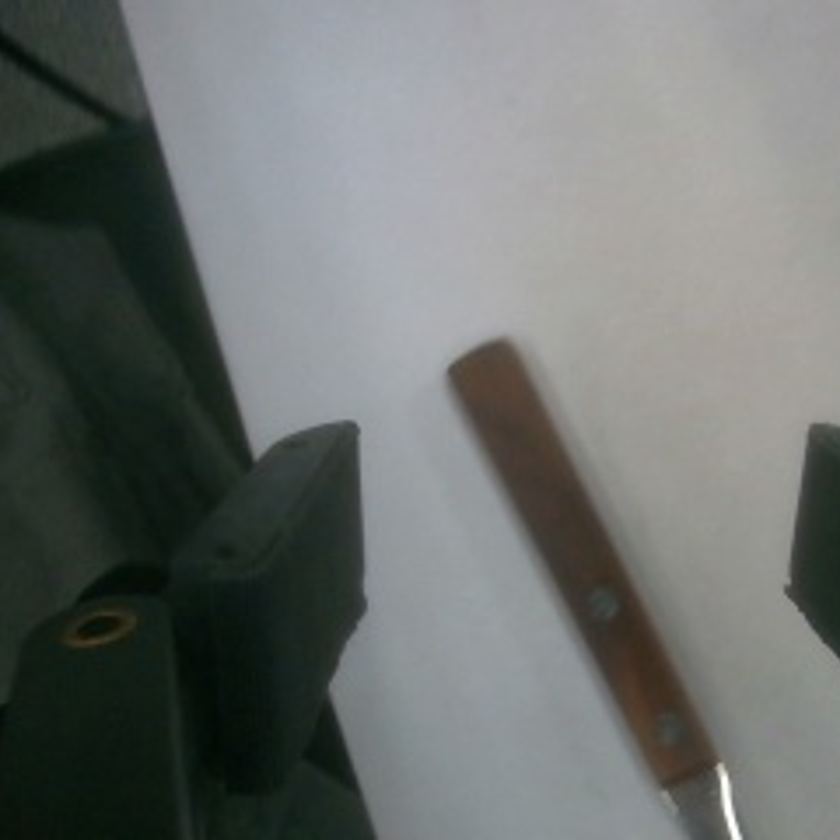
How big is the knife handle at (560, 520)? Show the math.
Real size ≈ 10.2 cm
Edge pixels: (476, 352), (687, 775)
Apparent size = √((687 - 476)² + (775 - 352)²) = 473 px
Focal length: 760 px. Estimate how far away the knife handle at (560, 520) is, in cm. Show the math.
Distance = focal length × real size / apparent size = 760 × 10.2 / 473 = 16.4 cm
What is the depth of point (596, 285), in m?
0.179
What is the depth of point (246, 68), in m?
0.202
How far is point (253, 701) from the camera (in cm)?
6.8
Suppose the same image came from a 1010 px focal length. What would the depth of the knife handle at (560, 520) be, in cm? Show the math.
Distance = focal length × real size / apparent size = 1010 × 10.2 / 473 = 21.8 cm
